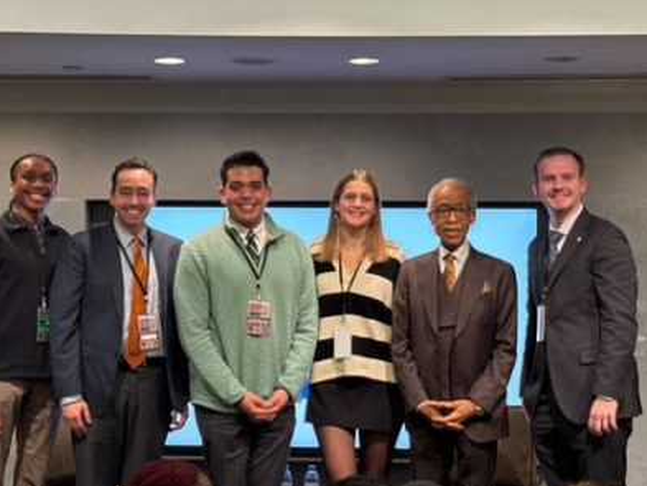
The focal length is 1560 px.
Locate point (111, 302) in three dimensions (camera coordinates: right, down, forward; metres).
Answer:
(-0.84, 0.23, 6.17)

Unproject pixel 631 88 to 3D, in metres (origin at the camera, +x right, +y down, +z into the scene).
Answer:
(1.59, -0.80, 8.10)

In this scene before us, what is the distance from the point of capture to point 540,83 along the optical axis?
808 centimetres

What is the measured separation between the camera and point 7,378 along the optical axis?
20.7 ft

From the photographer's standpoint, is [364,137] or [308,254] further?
[364,137]

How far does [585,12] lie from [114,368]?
7.95 feet

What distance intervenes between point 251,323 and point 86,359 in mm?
681

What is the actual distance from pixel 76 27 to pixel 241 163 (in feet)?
3.24

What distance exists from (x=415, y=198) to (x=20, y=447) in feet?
8.82

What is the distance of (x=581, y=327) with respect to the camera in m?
6.04

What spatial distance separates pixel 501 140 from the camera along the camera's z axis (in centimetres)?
818

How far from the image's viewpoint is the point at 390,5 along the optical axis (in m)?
6.50

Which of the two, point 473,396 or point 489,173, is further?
point 489,173

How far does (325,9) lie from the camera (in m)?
6.53

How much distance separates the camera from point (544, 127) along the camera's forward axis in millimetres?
8174

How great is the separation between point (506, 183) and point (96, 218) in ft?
7.07

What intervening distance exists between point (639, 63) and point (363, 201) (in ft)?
6.55

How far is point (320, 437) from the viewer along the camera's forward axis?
20.1 ft

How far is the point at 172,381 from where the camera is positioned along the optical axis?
6.18 m

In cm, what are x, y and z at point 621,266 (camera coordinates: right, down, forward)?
(115, 9, 605)

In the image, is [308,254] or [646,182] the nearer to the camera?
[308,254]
